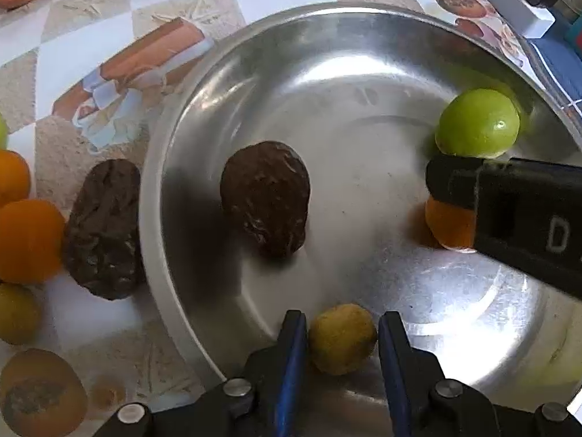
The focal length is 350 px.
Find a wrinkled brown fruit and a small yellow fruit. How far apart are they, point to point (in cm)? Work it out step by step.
Wrinkled brown fruit: at (265, 206), depth ≈ 12.4 cm
Small yellow fruit: at (342, 339), depth ≈ 11.5 cm
Difference in the image plane ≈ 5.3 cm
Depth difference = 12.4 - 11.5 = 0.9 cm
Distance = √(difference in the image plane² + depth difference²) = √(5.3² + 0.9²) = 5.4 cm
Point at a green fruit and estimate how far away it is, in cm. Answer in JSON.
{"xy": [478, 123], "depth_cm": 16.1}
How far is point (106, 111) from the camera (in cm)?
14.6
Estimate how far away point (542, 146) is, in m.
0.192
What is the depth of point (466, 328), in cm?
15.4
